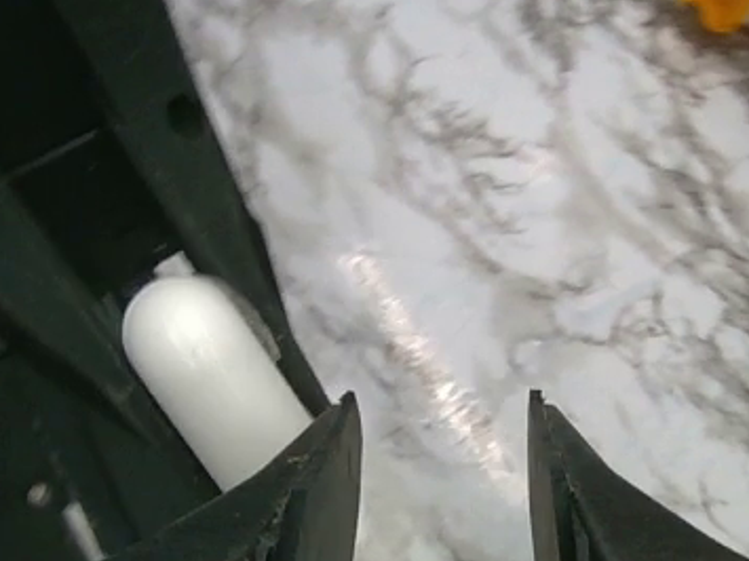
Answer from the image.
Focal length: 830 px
[INFO] fingertip distance (the marble) (millimeters): 387
